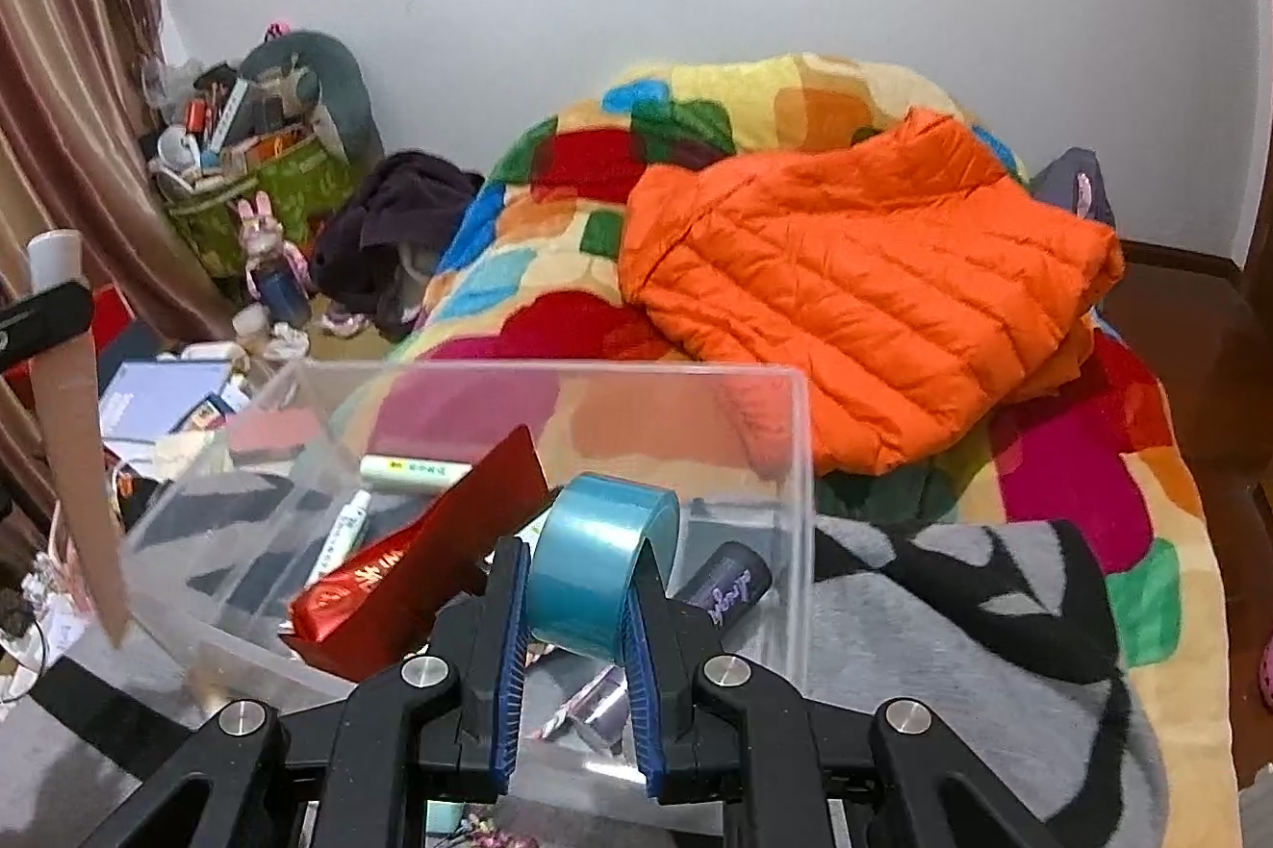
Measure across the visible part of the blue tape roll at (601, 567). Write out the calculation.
Actual span ≈ 3.5 cm
Opposite edges: (580, 652), (623, 481)
Span in pixels = √((623 - 580)² + (652 - 481)²) = 176 px
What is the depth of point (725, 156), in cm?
72.8
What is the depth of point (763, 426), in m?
0.23
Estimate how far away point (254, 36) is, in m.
1.53
